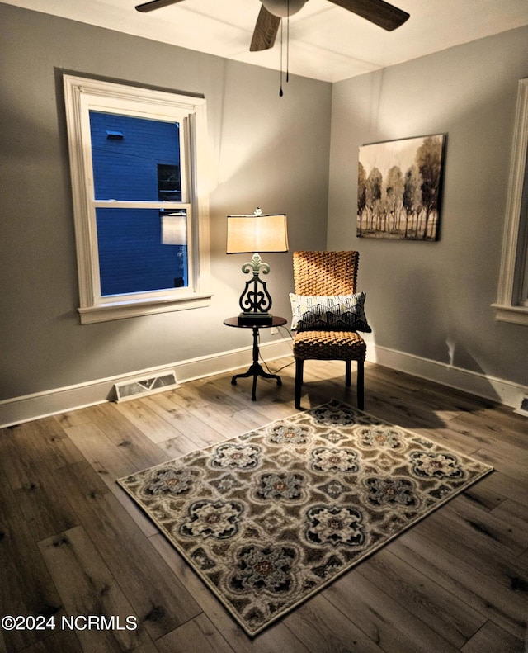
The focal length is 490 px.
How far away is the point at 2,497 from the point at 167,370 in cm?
160

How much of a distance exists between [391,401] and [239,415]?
110cm

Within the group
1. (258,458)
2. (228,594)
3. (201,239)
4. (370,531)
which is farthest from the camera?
(201,239)

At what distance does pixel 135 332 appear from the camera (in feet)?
11.8

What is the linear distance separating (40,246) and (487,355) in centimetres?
313

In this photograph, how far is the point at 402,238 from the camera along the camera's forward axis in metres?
4.00

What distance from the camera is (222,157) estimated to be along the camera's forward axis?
383cm

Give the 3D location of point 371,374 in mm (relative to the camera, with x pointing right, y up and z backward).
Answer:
(903, -401, -4098)

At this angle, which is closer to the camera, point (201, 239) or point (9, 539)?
point (9, 539)

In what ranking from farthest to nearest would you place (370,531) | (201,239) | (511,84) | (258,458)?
(201,239) → (511,84) → (258,458) → (370,531)

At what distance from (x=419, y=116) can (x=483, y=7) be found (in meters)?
0.98

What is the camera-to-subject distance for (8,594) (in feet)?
5.73

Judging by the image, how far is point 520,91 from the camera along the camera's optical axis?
3107 millimetres

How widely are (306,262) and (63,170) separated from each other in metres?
1.81

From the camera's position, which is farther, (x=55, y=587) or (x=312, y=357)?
(x=312, y=357)

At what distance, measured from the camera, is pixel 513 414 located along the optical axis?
3285 mm

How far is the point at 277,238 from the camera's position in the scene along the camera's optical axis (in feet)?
11.6

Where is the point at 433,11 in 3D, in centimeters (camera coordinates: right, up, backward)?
(98, 182, -283)

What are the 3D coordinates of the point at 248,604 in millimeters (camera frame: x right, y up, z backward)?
(-54, -975, -1713)

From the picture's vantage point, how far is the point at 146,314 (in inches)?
142

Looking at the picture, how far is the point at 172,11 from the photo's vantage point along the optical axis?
284 centimetres

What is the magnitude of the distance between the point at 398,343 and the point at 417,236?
2.99ft
